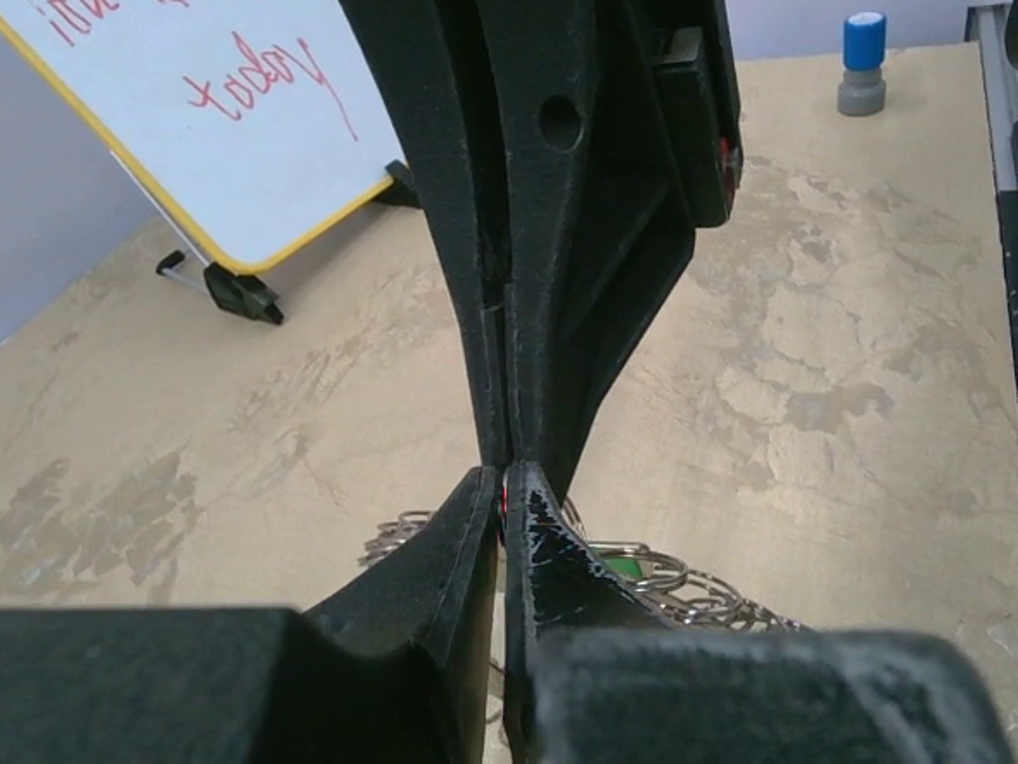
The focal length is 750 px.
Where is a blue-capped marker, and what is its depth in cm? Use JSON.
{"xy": [861, 89], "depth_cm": 52.2}
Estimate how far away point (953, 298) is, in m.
0.379
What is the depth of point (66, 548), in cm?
39.8
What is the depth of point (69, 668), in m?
0.031
